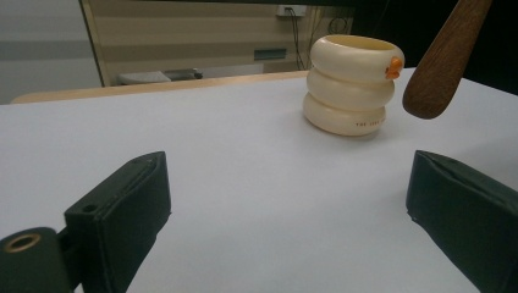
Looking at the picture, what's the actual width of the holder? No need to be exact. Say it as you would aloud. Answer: Ten centimetres
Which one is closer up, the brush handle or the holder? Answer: The brush handle
